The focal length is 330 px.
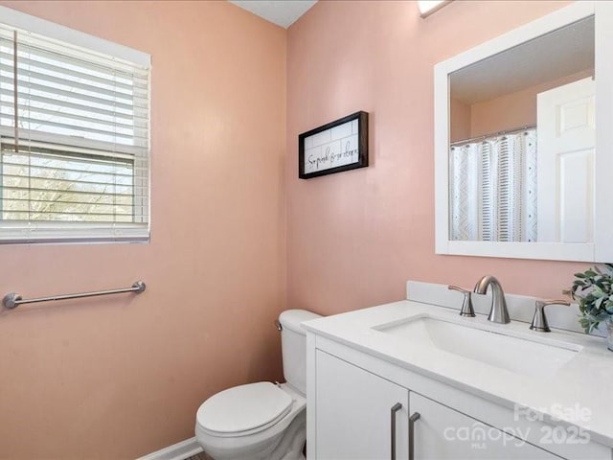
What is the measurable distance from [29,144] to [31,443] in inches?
47.3

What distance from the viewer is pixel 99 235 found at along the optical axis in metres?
1.48

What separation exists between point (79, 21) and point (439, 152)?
162 centimetres

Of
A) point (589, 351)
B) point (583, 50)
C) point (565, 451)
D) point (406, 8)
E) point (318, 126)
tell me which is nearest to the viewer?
point (565, 451)

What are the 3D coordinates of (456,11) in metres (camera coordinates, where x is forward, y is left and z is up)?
(1.24, -0.56, 0.81)

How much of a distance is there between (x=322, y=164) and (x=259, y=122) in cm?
53

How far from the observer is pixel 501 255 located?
1114 millimetres

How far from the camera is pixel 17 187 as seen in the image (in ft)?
4.30

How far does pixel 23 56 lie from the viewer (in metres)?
1.32

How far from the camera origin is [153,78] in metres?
1.62

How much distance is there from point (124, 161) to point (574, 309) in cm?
183

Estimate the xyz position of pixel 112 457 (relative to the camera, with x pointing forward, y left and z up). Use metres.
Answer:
(1.51, 0.89, -1.04)

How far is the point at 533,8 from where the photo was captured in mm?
1048

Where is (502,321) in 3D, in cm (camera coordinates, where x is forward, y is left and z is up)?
(105, -62, -29)

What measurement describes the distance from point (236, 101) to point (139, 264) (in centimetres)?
104

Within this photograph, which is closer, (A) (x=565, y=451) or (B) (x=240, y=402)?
(A) (x=565, y=451)

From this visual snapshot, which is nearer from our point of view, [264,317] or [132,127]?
[132,127]

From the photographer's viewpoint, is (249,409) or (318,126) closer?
(249,409)

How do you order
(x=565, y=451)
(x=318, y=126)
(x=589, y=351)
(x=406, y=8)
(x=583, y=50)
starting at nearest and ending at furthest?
(x=565, y=451) < (x=589, y=351) < (x=583, y=50) < (x=406, y=8) < (x=318, y=126)

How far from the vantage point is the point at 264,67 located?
2.02m

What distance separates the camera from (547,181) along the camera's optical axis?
1.02 metres

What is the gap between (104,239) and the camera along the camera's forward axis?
4.91 feet

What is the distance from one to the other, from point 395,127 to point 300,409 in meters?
1.32
